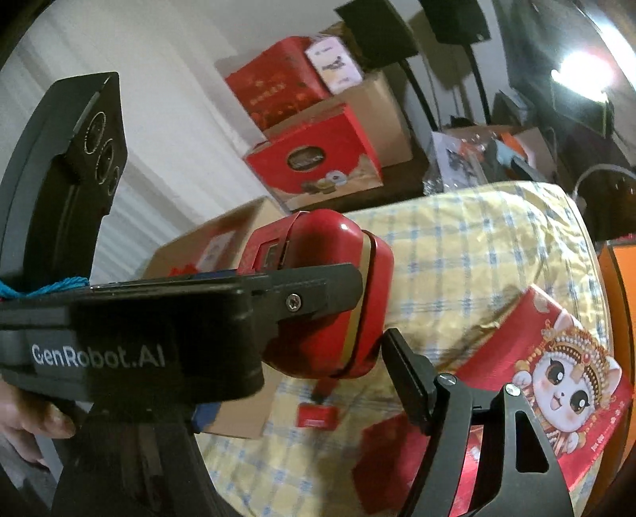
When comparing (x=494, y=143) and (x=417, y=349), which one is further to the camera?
(x=494, y=143)

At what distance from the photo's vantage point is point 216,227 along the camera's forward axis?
0.318 meters

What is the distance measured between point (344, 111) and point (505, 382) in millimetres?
571

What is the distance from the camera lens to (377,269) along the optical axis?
0.359ft

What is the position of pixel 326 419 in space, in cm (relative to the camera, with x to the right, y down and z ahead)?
(1.3, 14.3, 19.2)

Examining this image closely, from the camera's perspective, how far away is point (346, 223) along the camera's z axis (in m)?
0.105

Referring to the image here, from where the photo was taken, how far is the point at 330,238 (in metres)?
0.101

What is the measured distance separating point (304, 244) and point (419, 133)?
1.011 m

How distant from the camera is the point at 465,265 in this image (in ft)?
0.687

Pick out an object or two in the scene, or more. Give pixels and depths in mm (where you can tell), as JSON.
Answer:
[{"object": "cartoon cat", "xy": [557, 378]}, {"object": "small red packet", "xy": [316, 416], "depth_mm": 199}]

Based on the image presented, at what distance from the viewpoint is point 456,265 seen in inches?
8.50

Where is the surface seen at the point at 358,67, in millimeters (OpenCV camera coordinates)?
(128, -539, 502)

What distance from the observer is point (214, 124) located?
494mm

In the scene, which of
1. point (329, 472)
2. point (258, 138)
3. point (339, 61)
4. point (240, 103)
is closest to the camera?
point (329, 472)

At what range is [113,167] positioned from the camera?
9.2 centimetres

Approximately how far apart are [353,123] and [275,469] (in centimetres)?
65.8

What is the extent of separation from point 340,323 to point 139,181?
49.6cm

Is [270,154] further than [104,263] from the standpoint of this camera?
Yes
